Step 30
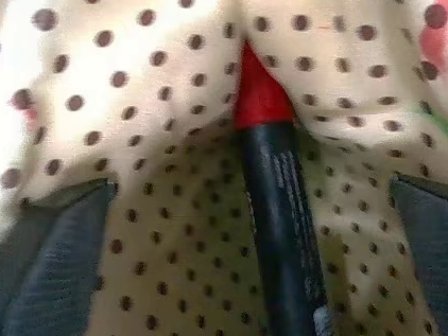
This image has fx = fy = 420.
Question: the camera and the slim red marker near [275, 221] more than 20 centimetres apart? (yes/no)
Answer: No

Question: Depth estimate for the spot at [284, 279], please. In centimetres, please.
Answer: 12

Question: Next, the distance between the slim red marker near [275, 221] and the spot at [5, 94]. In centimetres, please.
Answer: 7

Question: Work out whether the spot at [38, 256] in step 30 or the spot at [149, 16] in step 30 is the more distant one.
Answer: spot at [149, 16] in step 30

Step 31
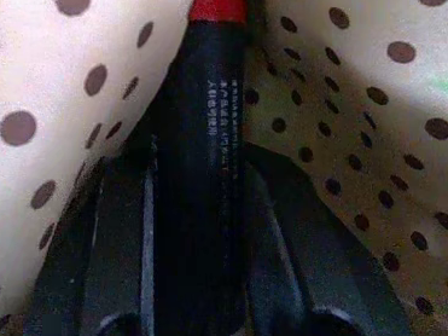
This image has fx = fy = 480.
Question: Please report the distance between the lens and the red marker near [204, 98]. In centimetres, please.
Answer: 8

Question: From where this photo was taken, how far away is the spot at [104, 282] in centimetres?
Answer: 6

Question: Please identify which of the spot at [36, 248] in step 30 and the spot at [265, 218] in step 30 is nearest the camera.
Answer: spot at [36, 248] in step 30

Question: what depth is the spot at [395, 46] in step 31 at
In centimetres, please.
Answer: 7

